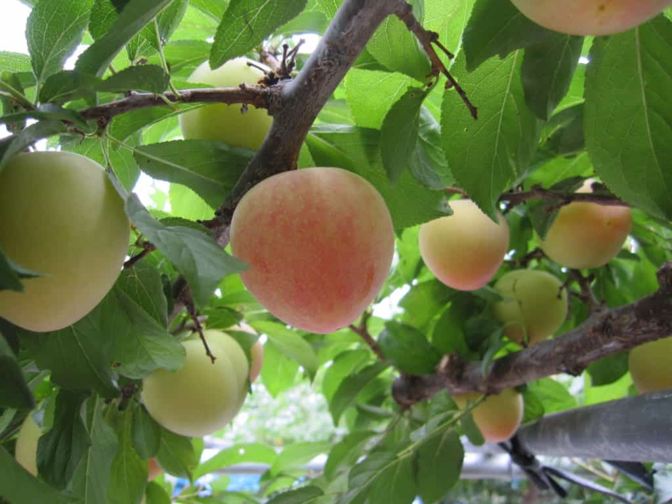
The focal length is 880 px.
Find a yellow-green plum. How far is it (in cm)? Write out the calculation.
Pixel: (314, 245)
Edges: (279, 174), (350, 322)
Size in the image = √((350 − 279)² + (322 − 174)²) = 164 px
Real size ≈ 5.4 cm
Depth = focal length × real size / size in the image = 880 × 5.4 / 164 = 29.0 cm
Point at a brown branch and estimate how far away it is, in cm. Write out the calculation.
Pixel: (186, 98)
Edges: (79, 112), (279, 92)
Size in the image = √((279 − 79)² + (112 − 92)²) = 201 px
Real size ≈ 6.8 cm
Depth = focal length × real size / size in the image = 880 × 6.8 / 201 = 29.8 cm
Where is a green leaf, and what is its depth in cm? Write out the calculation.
Pixel: (491, 133)
Edges: (485, 212), (495, 16)
Size in the image = √((495 − 485)² + (212 − 16)²) = 196 px
Real size ≈ 7.1 cm
Depth = focal length × real size / size in the image = 880 × 7.1 / 196 = 31.9 cm
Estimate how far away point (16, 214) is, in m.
0.252
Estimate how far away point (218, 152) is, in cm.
32.2
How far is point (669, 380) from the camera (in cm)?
44.7
